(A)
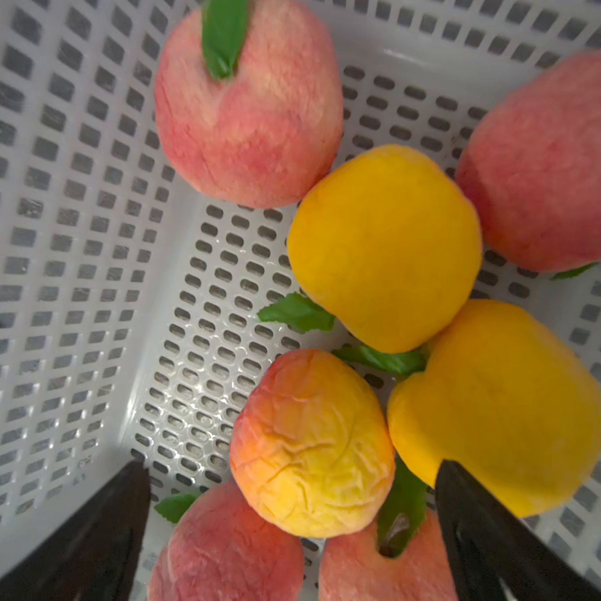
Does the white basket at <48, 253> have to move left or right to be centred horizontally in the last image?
Right.

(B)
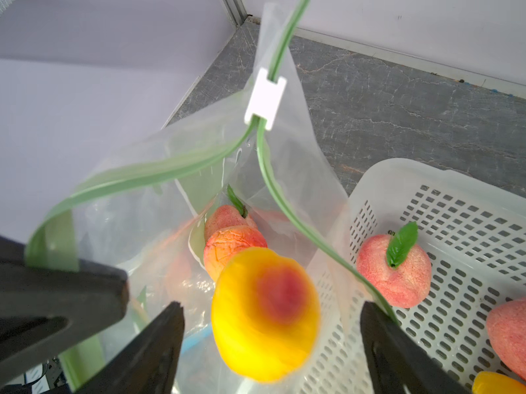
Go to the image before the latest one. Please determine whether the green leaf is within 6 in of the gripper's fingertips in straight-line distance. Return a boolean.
True

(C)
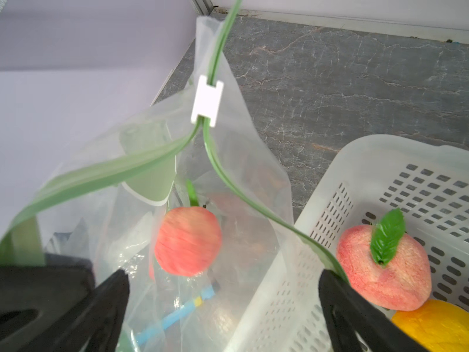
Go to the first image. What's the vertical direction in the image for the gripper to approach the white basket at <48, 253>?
Up.

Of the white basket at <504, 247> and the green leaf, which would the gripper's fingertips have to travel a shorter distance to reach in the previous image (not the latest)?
The green leaf.

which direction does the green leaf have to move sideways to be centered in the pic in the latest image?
Left.

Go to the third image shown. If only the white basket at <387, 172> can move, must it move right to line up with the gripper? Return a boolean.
False

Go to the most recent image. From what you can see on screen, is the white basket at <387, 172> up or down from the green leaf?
Up.

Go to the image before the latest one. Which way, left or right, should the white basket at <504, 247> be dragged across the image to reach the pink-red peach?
Left.

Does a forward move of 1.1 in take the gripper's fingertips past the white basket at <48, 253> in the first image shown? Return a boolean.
False

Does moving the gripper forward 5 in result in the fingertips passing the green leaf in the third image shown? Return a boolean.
True

